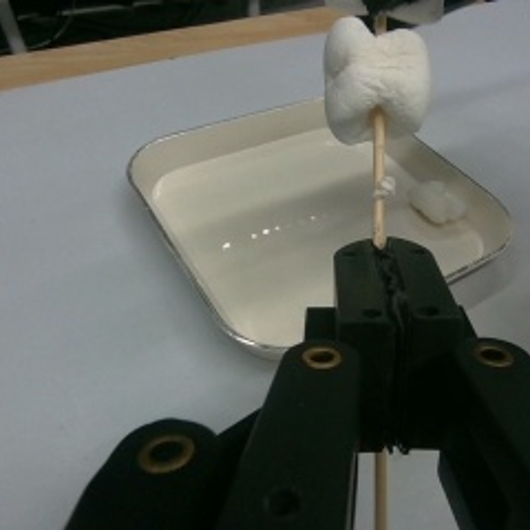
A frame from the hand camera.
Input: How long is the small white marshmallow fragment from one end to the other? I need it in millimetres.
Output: It's about 29 mm long.
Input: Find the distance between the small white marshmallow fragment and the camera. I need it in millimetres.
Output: Roughly 253 mm from the viewpoint.
